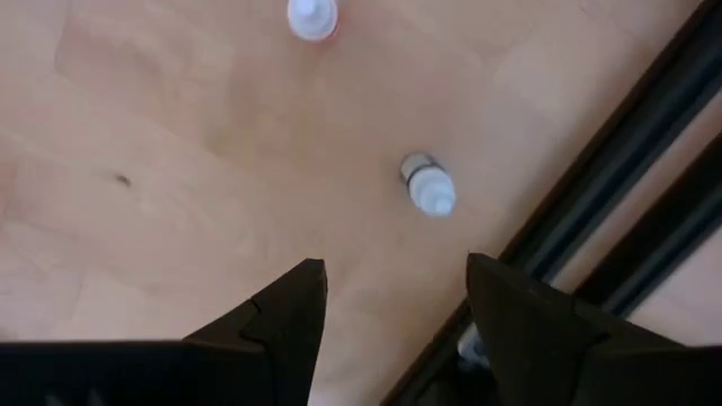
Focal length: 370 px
The image puts the white-capped bottle at (426, 185) at a depth of 15.3 centimetres.
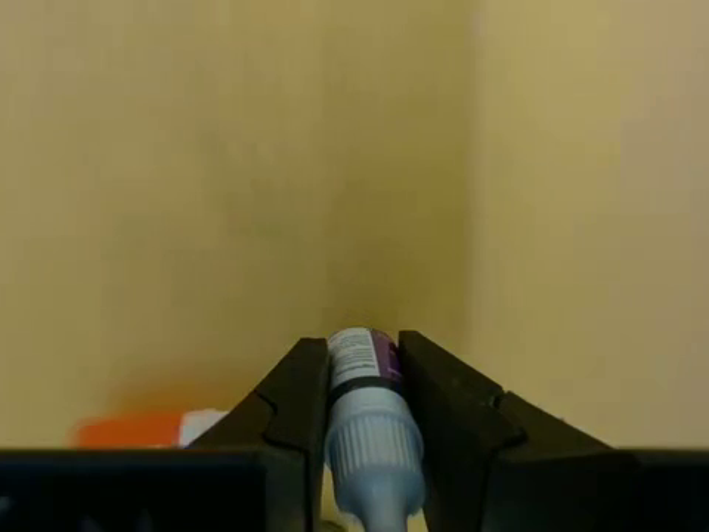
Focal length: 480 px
The image puts the tiny food coloring bottle at (359, 387) at a depth of 8.7 centimetres.
